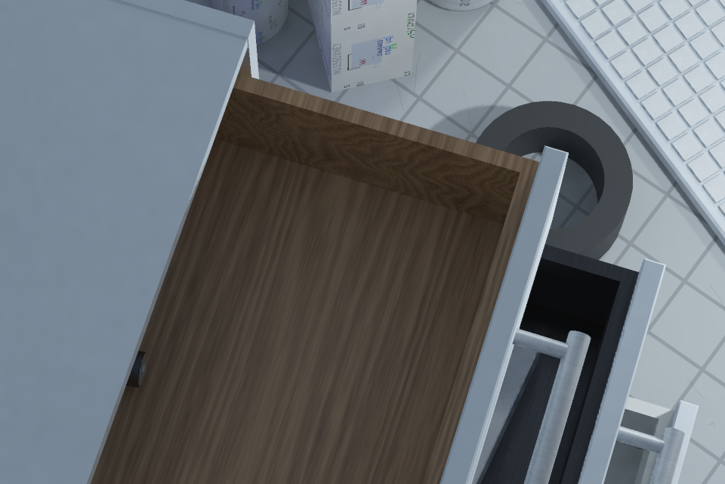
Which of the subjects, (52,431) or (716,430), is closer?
(52,431)

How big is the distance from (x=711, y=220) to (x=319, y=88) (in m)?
0.299

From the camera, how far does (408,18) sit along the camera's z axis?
1654mm

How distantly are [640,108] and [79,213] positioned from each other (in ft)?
2.298

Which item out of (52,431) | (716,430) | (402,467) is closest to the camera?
(52,431)

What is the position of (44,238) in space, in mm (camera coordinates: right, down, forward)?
(-148, -2, 1112)

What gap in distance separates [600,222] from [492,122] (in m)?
0.105

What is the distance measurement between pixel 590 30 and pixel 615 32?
0.061 ft

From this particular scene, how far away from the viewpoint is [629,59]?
1737mm

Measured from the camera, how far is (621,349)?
4.016ft

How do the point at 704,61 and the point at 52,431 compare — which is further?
the point at 704,61

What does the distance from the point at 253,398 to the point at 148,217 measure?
0.427 ft

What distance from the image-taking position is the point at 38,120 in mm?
1132

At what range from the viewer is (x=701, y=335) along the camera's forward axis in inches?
66.37

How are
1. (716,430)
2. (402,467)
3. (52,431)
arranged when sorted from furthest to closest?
(716,430), (402,467), (52,431)

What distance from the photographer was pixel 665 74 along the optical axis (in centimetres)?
173.3

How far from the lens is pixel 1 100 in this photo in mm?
1135

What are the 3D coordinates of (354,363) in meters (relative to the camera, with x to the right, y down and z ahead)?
(-0.004, 0.061, 1.205)

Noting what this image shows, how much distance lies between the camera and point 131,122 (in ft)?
3.713

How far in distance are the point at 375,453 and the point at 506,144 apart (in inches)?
20.81

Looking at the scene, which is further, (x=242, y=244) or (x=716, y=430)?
(x=716, y=430)

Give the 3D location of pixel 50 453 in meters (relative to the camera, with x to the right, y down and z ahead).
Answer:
(-0.140, 0.095, 1.078)

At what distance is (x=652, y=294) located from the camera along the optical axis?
1.234 metres
